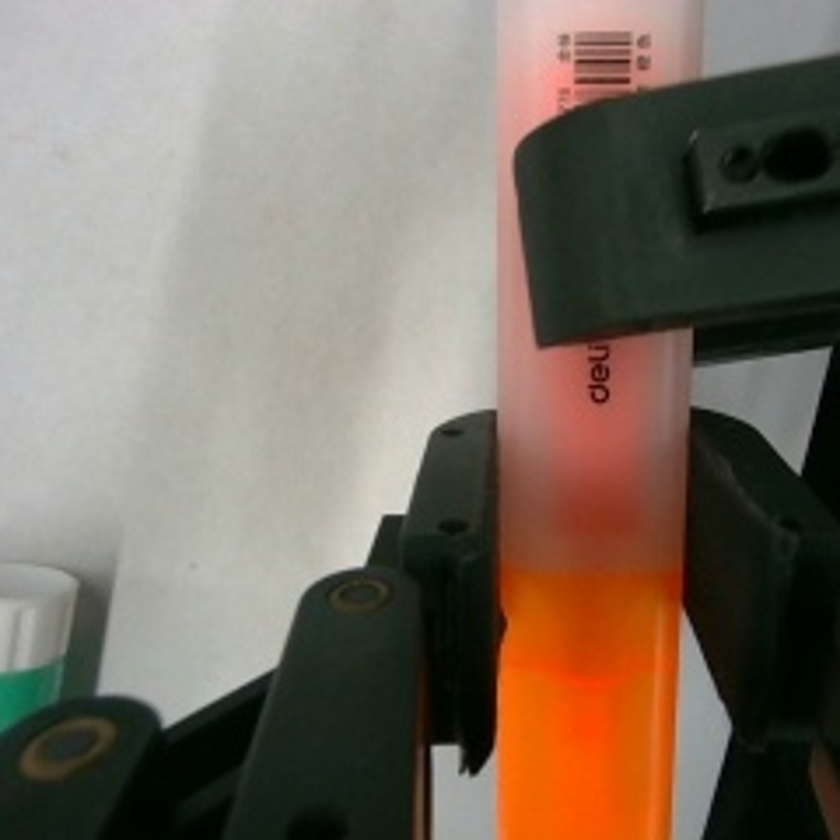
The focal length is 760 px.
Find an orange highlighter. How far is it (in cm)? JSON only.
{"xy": [593, 397], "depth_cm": 7.9}
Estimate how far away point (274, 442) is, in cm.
17.1
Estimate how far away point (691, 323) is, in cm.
6.3
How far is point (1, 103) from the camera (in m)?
0.15
